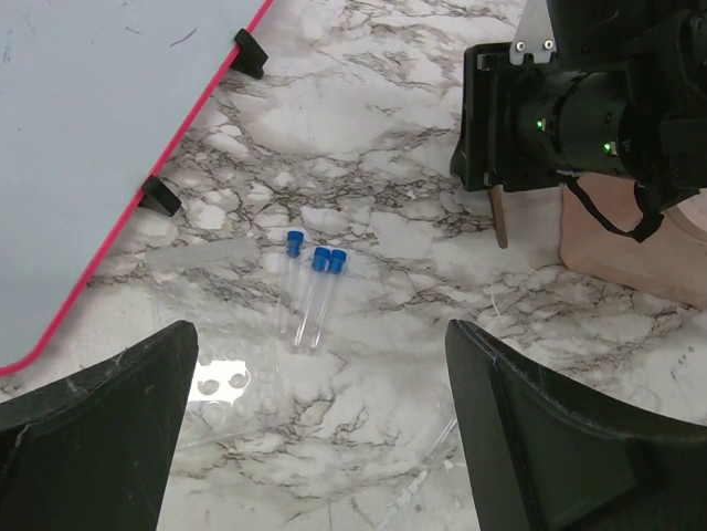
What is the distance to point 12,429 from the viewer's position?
6.7cm

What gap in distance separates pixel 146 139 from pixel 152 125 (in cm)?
1.2

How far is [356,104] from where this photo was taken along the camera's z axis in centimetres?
44.1

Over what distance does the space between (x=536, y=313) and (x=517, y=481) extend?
1.138 feet

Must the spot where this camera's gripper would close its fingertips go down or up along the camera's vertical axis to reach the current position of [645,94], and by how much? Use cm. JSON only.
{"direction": "up", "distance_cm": 10.0}

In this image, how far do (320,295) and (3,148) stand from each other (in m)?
0.224

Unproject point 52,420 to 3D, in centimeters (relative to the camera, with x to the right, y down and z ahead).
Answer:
(-4.7, 2.4, 7.3)

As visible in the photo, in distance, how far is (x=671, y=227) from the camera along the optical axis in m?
0.306

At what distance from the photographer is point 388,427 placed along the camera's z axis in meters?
0.355

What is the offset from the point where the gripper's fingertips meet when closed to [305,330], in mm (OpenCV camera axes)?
(-27, 29, 214)

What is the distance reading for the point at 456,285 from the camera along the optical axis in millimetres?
406

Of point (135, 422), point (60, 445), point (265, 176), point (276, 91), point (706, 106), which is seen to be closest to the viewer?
point (60, 445)

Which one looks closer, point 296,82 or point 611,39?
point 611,39

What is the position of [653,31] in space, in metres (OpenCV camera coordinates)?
(0.129, -0.100, 0.206)

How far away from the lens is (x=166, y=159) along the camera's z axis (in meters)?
0.355

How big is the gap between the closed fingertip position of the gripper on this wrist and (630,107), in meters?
0.186

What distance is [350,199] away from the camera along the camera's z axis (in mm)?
408

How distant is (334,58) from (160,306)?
0.912ft

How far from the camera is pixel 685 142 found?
200 mm

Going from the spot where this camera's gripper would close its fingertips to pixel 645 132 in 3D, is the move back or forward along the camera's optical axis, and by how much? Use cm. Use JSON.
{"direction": "forward", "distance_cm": 8.1}

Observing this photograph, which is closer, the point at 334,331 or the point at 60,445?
the point at 60,445

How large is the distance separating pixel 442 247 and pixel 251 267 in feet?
0.534

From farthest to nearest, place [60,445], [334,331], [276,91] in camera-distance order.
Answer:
[276,91] → [334,331] → [60,445]

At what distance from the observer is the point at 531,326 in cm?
41.1

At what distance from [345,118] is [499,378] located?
14.46 inches

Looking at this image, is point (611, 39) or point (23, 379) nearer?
point (611, 39)

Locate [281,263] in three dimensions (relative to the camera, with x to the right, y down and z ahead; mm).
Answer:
(-57, -1, 375)
